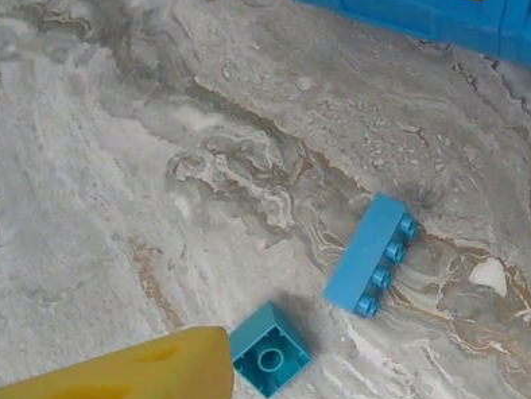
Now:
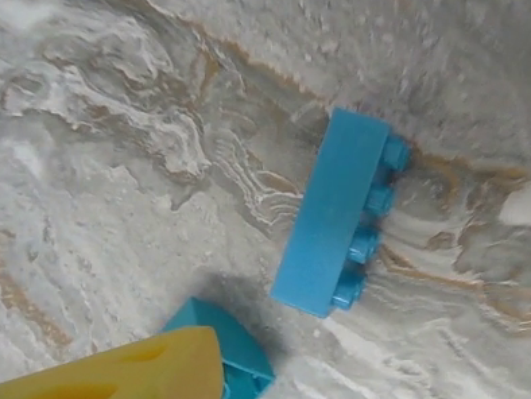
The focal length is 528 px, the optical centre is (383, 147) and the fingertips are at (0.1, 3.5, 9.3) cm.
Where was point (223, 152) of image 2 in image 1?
[303, 217]
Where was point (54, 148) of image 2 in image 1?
[200, 202]
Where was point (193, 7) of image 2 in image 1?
[301, 129]
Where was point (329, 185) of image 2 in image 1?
[365, 236]
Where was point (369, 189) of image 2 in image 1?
[388, 241]
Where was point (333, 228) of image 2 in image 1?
[364, 261]
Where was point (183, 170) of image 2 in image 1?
[277, 225]
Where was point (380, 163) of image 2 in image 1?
[397, 227]
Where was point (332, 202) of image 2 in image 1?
[365, 246]
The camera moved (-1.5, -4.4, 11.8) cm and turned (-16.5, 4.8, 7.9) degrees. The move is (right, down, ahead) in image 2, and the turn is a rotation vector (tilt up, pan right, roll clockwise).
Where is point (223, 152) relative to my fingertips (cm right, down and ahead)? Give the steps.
Match in image 1: (303, 217)
Lens distortion: small
Corrected for the turn = (303, 217) rotated by (16.5, -4.8, -7.9) degrees = (257, 78)
Disparity in y = 78 - 152 = -74 px
Pixels from centre = 78 - 147 = -69 px
Depth = (focal length × move down - pixels from centre × move ahead) / disparity = (528 × (-4.4) - (-69) × 11.8) / (-74) = (-2323.2 - (-814.2)) / (-74) = -1509 / (-74) = 20.4 cm
Right of the camera = (x - centre x) × depth / focal length = (223 - 383) × 20.4 / 528 = -6.2 cm
Down from the camera = (y - centre y) × depth / focal length = (152 - 147) × 20.4 / 528 = 0.2 cm
Offset = (right, down, depth) - fingertips = (-6.2, 0.2, 20.4) - (0.1, 3.5, 9.3) = (-6.3, -3.3, 11.1) cm
Between the fingers? no
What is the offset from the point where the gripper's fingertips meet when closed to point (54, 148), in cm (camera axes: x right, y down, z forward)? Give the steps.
Match in image 1: (200, 202)
Lens distortion: small
Corrected for the turn = (200, 202) rotated by (16.5, -4.8, -7.9) degrees = (147, 77)
Disparity in x = 147 - 54 = 93 px
Pixels from centre = 147 - 383 = -236 px
Depth = (focal length × move right - pixels from centre × move ahead) / disparity = (528 × (-1.5) - (-236) × 11.8) / 93 = (-792 - (-2784.8)) / 93 = 1992.8 / 93 = 21.4 cm
Right of the camera ≈ -13.5 cm
Down from the camera ≈ 0.1 cm
Offset = (right, down, depth) - fingertips = (-13.5, 0.1, 21.4) - (0.1, 3.5, 9.3) = (-13.6, -3.4, 12.1) cm
Between the fingers? no
